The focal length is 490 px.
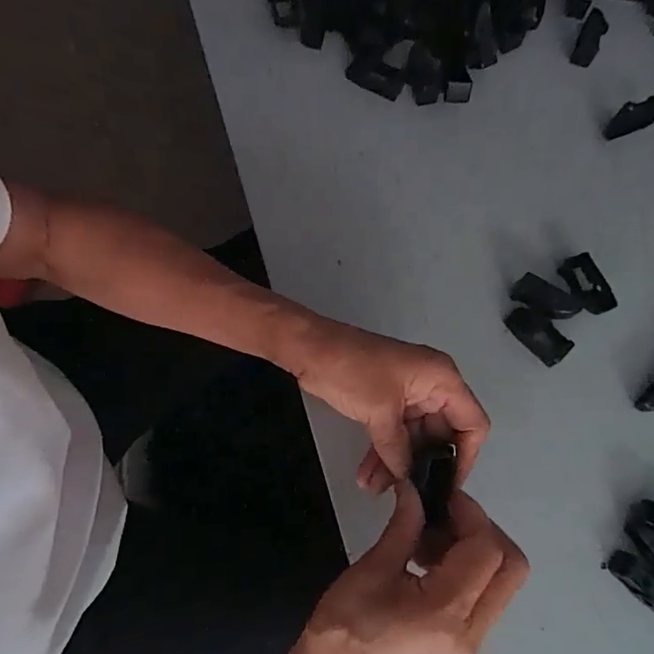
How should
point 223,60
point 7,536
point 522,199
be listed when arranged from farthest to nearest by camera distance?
1. point 223,60
2. point 522,199
3. point 7,536

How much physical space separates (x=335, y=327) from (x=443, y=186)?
196 mm

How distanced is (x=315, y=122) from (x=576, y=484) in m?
0.361

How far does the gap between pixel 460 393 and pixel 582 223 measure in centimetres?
22.7

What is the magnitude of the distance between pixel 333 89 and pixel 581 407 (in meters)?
0.341

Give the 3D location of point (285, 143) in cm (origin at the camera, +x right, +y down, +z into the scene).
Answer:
(-3.4, -15.8, 43.4)

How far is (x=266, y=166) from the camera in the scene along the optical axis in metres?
0.428

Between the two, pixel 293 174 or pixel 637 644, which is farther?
pixel 293 174

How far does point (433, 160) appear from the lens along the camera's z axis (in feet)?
1.381

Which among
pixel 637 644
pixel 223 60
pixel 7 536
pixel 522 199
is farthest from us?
pixel 223 60

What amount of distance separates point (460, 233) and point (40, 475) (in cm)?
33.1

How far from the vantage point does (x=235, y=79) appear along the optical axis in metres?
0.457

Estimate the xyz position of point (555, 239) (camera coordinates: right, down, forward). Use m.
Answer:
(0.191, -0.073, 0.402)

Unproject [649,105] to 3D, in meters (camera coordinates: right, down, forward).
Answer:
(0.279, -0.191, 0.411)

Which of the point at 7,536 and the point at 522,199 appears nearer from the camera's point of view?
the point at 7,536

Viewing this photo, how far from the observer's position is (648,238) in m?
0.395

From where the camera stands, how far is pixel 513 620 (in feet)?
1.025

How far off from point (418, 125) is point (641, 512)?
348 millimetres

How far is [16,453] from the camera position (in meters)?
0.243

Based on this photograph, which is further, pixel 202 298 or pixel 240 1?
pixel 240 1

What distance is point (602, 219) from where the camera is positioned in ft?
1.323

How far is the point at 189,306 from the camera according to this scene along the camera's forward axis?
32.3cm

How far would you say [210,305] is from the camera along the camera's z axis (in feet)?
1.036
